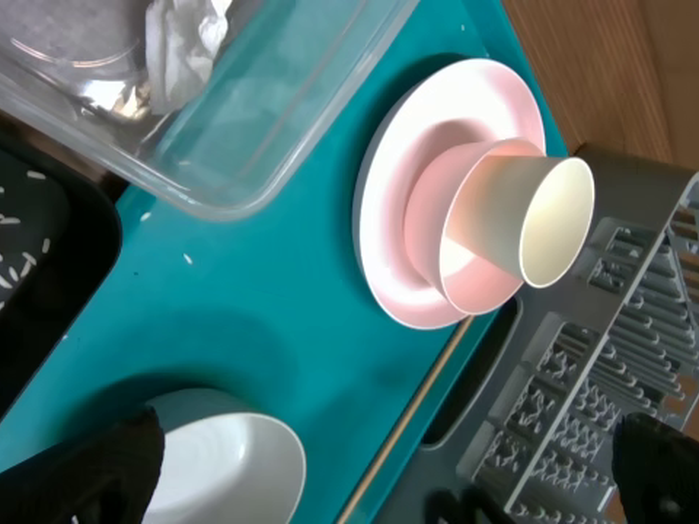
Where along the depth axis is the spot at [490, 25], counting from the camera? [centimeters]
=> 30.1 centimeters
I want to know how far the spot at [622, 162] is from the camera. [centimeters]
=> 39.4 centimeters
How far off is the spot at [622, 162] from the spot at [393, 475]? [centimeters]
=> 33.6 centimeters
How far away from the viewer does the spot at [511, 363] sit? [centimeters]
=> 39.0 centimeters
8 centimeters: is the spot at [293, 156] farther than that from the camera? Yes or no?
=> yes
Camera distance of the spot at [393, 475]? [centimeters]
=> 40.0 centimeters
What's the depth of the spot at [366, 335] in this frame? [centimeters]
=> 33.7 centimeters
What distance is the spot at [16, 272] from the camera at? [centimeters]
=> 20.0 centimeters
